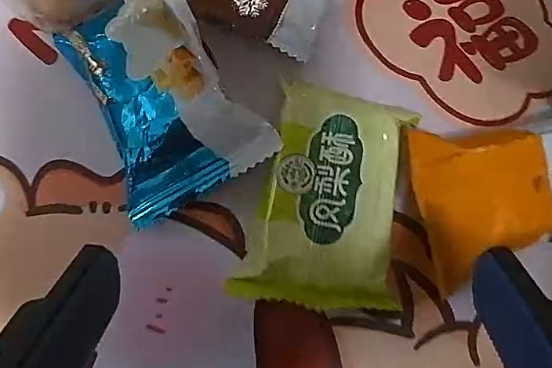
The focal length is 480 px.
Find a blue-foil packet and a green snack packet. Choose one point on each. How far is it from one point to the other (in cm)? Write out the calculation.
Blue-foil packet: at (182, 136), depth: about 13.6 cm
Green snack packet: at (325, 218), depth: about 13.2 cm
Offset in the image plane: about 4.7 cm
Depth offset = 13.6 - 13.2 = 0.4 cm
Total distance = sqrt(offset in the image plane^2 + depth offset^2) = sqrt(4.7^2 + 0.4^2) = 4.7 cm
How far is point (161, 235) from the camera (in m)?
0.143
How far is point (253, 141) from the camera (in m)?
0.140
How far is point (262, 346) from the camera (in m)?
0.133
